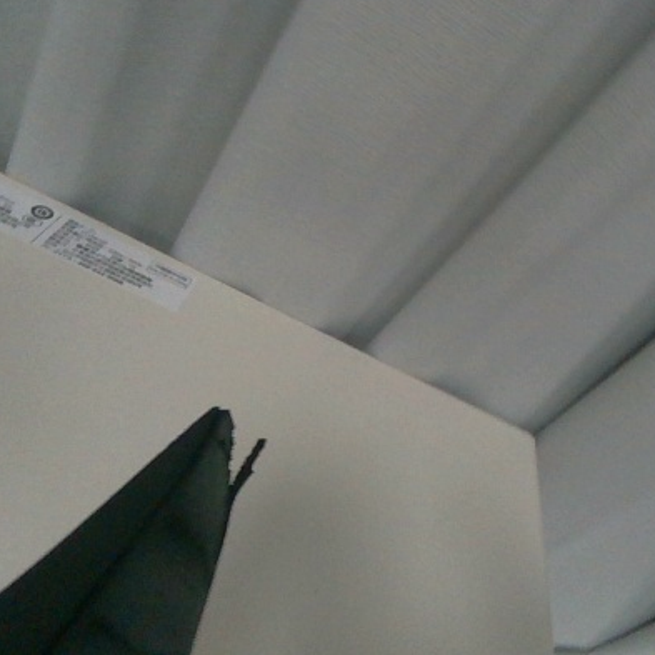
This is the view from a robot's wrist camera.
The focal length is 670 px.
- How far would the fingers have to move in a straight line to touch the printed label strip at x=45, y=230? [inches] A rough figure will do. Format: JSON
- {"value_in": 9}
